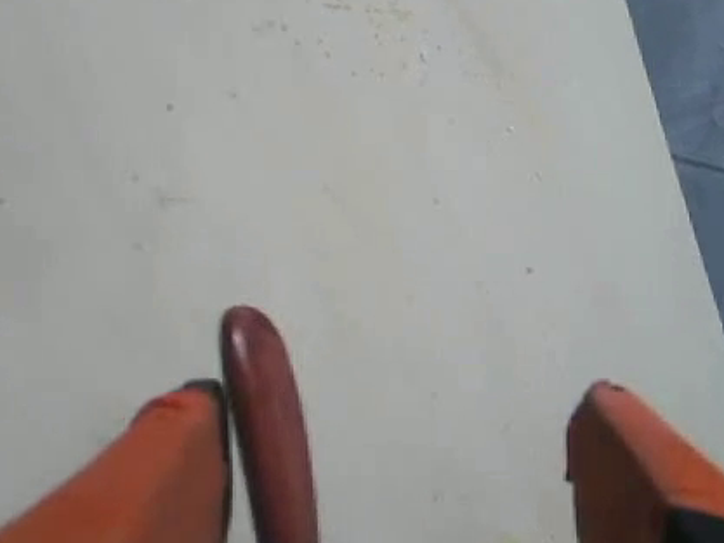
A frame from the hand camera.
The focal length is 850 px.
Comparing pixel (80,169) with pixel (424,491), the nearer to the camera is pixel (80,169).
Relative to the camera, pixel (599,92) sits at a depth of 47.3 centimeters.
The distance between the camera and pixel (72,47) comes out to 20.7 centimeters.
The distance of pixel (80,169) from pixel (98,368) is about 4.7 centimeters.
Checking pixel (487,540) against pixel (320,465), the farther from the camera turns out to be pixel (487,540).
